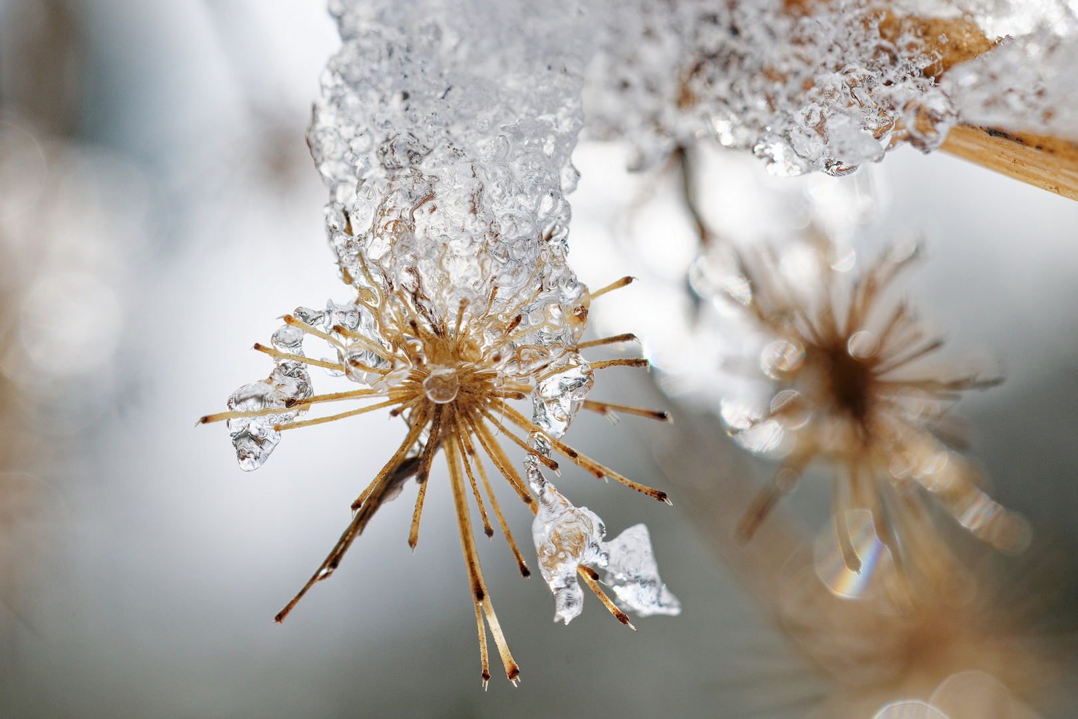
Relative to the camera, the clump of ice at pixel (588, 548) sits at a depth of 2 inches.
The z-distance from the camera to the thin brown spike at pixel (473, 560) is 2 inches.
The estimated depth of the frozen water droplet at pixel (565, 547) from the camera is 2 inches.
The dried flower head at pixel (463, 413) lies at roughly 2 inches from the camera.
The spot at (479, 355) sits 2 inches from the camera.
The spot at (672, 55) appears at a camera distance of 2 inches.
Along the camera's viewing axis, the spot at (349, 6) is 2 inches out.
